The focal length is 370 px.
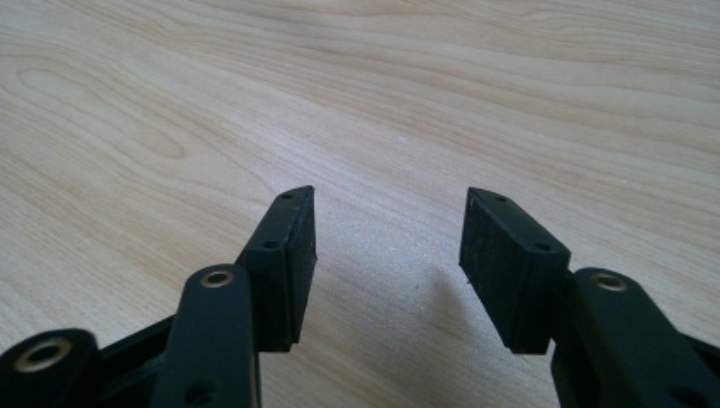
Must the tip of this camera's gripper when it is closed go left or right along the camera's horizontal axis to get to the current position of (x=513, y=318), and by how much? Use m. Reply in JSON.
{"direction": "right", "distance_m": 0.023}

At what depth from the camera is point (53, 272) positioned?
12.0 centimetres

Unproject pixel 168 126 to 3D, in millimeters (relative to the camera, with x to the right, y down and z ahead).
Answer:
(-79, -32, 152)

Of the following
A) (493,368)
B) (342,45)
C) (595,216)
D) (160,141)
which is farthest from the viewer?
(342,45)

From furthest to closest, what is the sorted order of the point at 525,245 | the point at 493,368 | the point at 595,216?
the point at 595,216
the point at 493,368
the point at 525,245

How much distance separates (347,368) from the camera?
0.10m

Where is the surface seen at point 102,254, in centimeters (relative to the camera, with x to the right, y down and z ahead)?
(-8.6, 1.7, 12.3)

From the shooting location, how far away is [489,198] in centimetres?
9.3

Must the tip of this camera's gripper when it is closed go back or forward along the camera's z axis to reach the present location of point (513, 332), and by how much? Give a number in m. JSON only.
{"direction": "back", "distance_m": 0.036}

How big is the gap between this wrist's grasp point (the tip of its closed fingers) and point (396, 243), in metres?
0.01

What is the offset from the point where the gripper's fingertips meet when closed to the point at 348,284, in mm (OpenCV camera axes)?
(-12, 19, 4)

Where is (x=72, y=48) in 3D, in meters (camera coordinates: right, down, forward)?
(-0.142, -0.077, 0.181)

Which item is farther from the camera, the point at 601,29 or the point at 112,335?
the point at 601,29

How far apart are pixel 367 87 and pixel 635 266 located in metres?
0.12

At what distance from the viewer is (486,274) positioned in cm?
8.7

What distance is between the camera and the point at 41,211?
0.433 feet

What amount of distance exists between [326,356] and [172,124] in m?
0.11

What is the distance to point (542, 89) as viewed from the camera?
0.524ft

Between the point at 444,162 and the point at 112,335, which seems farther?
the point at 444,162

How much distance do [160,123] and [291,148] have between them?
0.191 feet

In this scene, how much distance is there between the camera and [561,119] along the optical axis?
0.15m

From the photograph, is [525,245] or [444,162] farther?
[444,162]

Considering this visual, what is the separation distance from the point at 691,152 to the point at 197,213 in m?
0.19

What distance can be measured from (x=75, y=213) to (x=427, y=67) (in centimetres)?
15.3

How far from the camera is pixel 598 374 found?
5.4 centimetres

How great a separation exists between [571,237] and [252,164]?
0.383 feet

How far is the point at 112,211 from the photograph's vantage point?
0.432 feet
